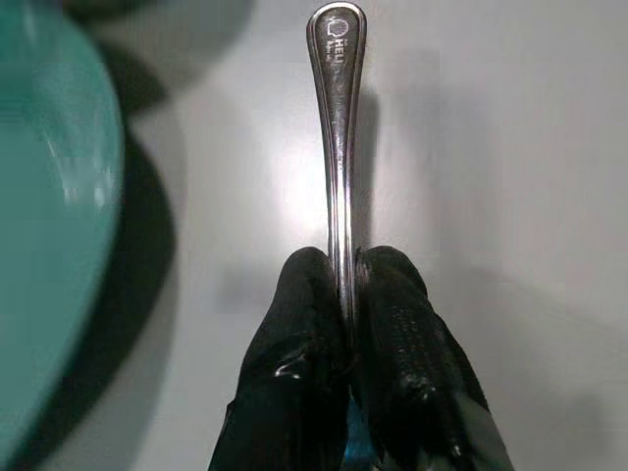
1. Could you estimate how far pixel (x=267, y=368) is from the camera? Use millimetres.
Around 63 millimetres
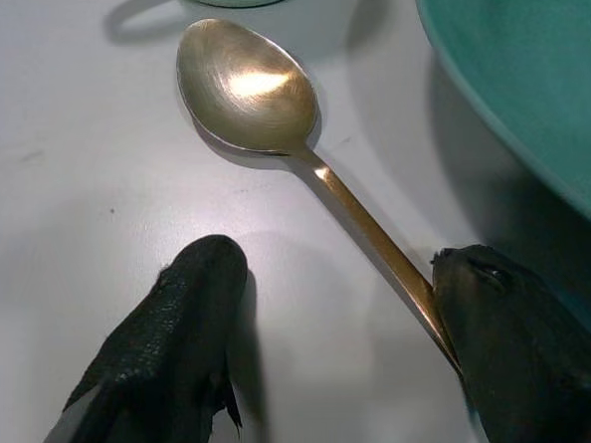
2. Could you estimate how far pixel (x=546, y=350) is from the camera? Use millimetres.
Around 61 millimetres
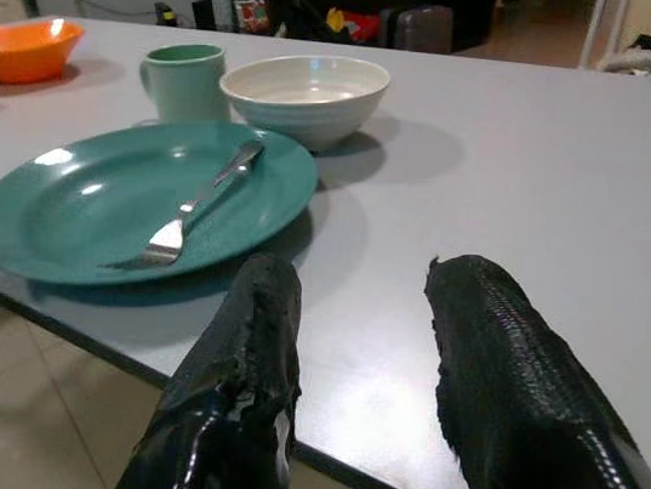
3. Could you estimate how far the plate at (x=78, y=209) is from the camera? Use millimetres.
Around 366 millimetres
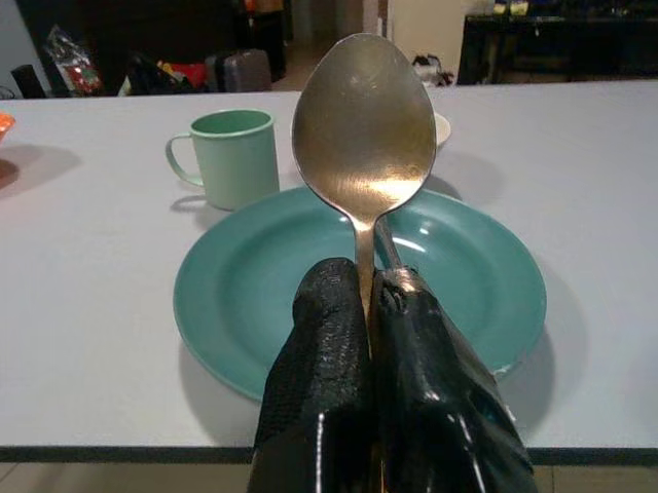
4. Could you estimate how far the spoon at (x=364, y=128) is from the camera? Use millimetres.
Around 124 millimetres
